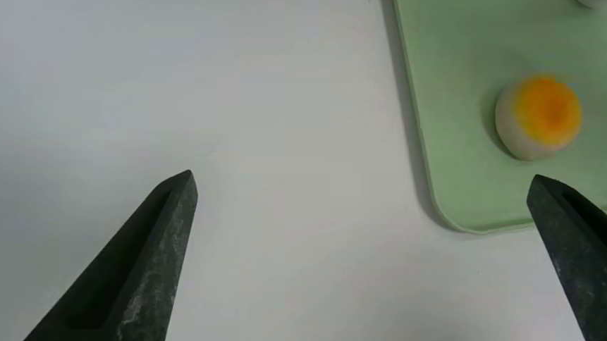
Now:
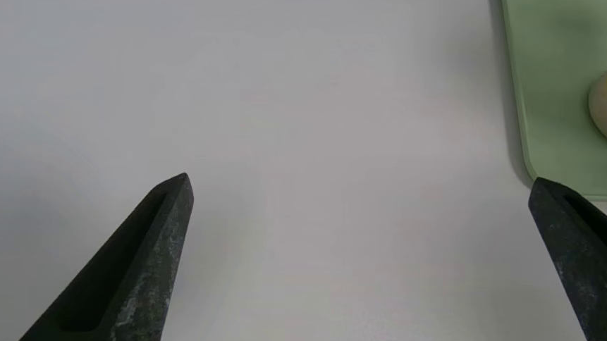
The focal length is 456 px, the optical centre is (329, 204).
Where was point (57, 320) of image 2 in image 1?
on the gripper
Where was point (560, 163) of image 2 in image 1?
[467, 191]
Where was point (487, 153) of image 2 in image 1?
[391, 194]
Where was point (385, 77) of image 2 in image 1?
[273, 123]
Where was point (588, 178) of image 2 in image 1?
[496, 203]
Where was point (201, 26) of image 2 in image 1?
[55, 96]
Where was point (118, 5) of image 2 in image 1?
out of view
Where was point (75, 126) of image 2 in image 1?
out of view
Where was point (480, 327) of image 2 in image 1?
out of view
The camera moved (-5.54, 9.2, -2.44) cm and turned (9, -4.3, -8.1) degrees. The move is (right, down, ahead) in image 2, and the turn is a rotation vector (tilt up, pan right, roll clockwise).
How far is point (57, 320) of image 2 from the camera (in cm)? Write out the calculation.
In image 1: it moves with the camera, so can't triangulate
Depth ≈ 7.8 cm
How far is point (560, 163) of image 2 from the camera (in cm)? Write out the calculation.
In image 1: (467, 191)
Lens distortion: small
Without the rotation = (467, 191) rotated by (-9, 4.3, 8.1) degrees = (502, 286)
Disparity in y = 286 - 163 = 123 px
Pixels from centre = 286 - 204 = 82 px
Depth = (focal length * move down - pixels from centre * move ahead) / disparity = (456 * 9.2 - 82 * (-2.44)) / 123 = (4195.2 - (-200.08)) / 123 = 4395.28 / 123 = 35.7 cm
